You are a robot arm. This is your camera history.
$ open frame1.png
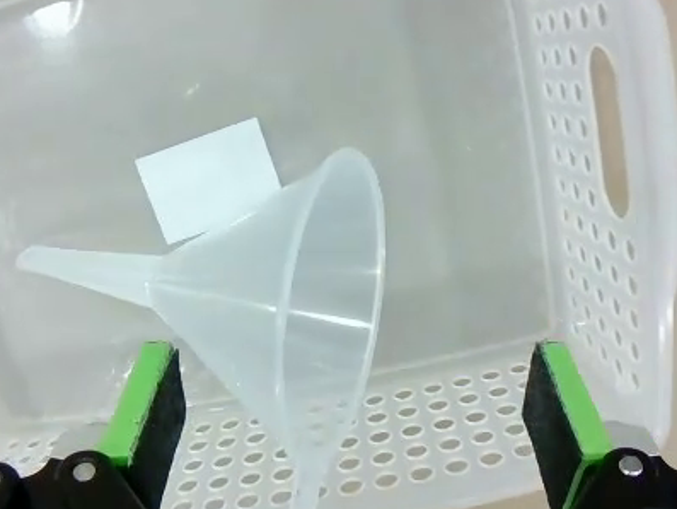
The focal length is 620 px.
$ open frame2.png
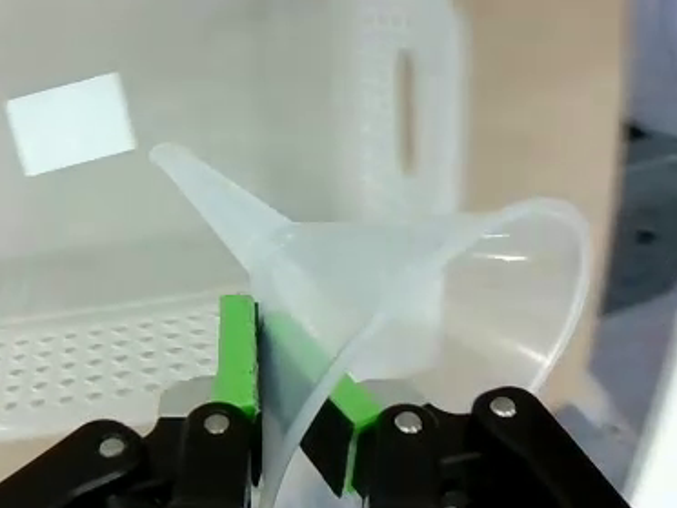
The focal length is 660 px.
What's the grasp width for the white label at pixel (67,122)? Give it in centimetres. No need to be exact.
around 4 centimeters
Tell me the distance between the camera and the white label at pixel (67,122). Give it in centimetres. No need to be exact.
around 29 centimeters
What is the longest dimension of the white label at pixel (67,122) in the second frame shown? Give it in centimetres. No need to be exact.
around 5 centimeters
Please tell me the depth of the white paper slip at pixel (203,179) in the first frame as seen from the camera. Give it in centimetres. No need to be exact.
around 24 centimeters
